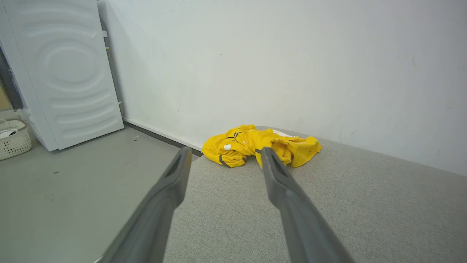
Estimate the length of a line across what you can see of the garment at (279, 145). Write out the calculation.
Actual size: about 28.9 cm
Opposite edges: (203, 146), (321, 145)
Apparent size = sqrt((321 - 203)^2 + (146 - 145)^2) = 118 px
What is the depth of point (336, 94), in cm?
60.3
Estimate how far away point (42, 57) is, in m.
0.934
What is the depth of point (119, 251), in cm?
4.9
